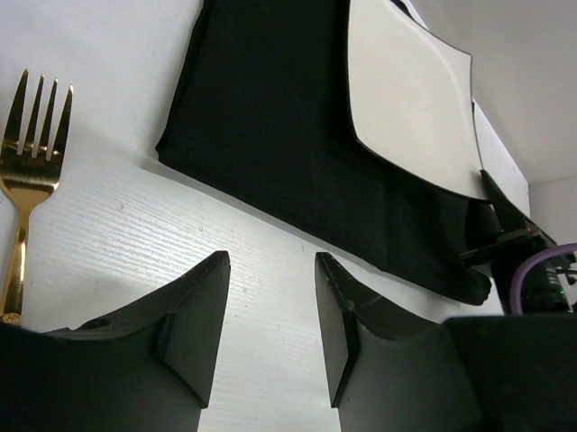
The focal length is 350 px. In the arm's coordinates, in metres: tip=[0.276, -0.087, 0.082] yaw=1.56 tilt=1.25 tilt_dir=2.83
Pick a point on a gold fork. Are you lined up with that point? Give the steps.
Gold fork: pixel (28, 180)
Spot straight below the gripper: (189, 274)
Gap right in the image ≈ -0.084 m
Gap up in the image ≈ 0.037 m
Image right, in the arm's axes = (cos(yaw), sin(yaw)) = (cos(1.56), sin(1.56)) = (0.011, 1.000)
Image up, in the arm's axes = (-sin(yaw), cos(yaw)) = (-1.000, 0.011)
Move = gap right × image right + gap up × image up = -0.084 × (0.011, 1.000) + 0.037 × (-1.000, 0.011) = (-0.038, -0.084) m
New position = tip + move = (0.276, -0.087) + (-0.038, -0.084) = (0.238, -0.171) m
Distance to move = √((-0.038)² + (-0.084)²) = 0.092 m
Lined up (within 0.02 m)? 0.092 ≥ 0.02, so no
